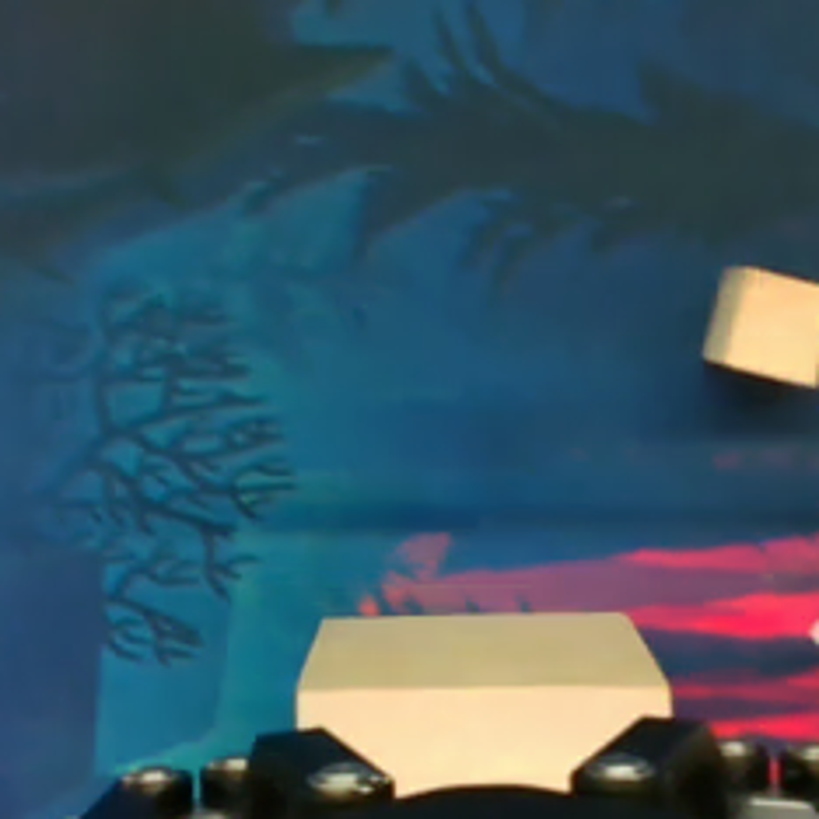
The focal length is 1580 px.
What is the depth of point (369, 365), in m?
0.33
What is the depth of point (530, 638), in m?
0.28
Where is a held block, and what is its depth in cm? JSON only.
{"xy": [481, 694], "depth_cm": 24.7}
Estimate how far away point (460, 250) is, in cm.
33.3
